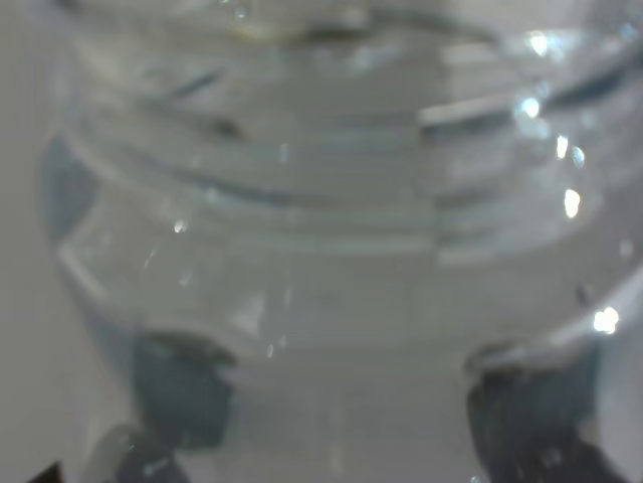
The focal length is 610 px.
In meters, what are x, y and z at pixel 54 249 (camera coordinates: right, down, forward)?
(-0.098, 0.002, 0.224)

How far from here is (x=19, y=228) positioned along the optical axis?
232 millimetres

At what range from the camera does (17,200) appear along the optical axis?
9.31 inches

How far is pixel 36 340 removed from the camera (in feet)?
0.685

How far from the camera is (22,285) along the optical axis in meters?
0.220

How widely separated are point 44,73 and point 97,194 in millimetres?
57

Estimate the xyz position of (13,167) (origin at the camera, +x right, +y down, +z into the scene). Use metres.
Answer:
(-0.122, -0.029, 0.242)

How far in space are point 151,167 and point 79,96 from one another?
0.042 metres

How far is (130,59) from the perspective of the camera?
0.865 ft

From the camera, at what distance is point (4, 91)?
0.246 meters

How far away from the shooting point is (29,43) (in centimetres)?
24.9

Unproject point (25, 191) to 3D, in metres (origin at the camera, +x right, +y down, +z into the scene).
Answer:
(-0.115, -0.020, 0.238)

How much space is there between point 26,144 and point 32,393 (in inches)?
4.02

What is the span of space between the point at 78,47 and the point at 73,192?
0.064 m

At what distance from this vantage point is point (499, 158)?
0.282 metres

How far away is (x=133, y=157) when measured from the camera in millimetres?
249

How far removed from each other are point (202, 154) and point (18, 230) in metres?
0.076
